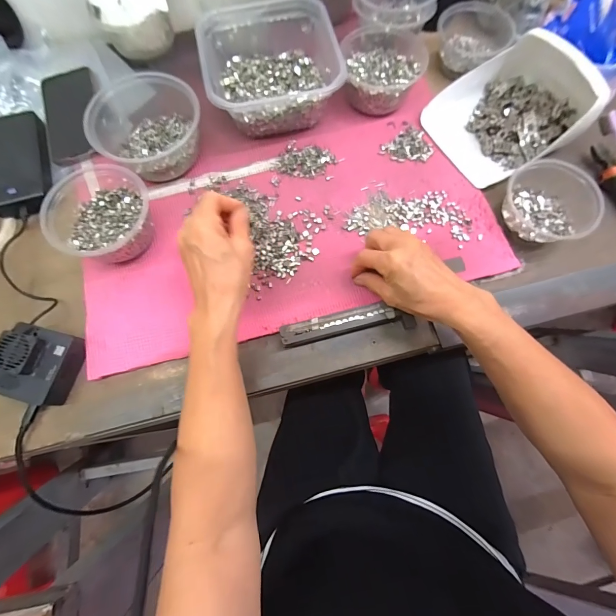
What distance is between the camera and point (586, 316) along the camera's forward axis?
3.587 ft

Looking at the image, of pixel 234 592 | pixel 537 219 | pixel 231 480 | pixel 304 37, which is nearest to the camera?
pixel 234 592

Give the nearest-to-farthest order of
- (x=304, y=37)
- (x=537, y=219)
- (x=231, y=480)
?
(x=231, y=480) < (x=537, y=219) < (x=304, y=37)

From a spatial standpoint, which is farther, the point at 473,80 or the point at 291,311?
the point at 473,80

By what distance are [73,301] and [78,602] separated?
1.213 feet

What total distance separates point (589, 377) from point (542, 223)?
0.708 meters

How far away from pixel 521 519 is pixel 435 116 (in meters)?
1.013

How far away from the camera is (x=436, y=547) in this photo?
328 millimetres

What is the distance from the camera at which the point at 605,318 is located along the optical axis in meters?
1.103

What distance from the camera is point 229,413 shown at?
0.291 metres

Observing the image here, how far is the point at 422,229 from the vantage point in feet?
1.346

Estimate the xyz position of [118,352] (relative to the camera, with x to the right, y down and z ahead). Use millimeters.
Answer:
(-219, 51, 371)

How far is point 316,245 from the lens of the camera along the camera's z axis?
40.4 cm

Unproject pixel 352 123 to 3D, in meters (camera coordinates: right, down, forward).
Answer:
(0.065, -0.267, 0.464)

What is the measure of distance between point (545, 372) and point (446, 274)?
0.121m

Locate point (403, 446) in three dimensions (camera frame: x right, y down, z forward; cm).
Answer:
(16.1, 23.4, 54.0)

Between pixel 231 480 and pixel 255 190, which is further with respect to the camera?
pixel 255 190

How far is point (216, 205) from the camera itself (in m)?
0.312

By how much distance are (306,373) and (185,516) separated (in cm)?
17.7

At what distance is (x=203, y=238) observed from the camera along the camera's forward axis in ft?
0.967

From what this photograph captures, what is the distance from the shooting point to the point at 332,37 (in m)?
0.400

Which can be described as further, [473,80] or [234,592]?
[473,80]

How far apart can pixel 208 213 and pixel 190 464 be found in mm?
227
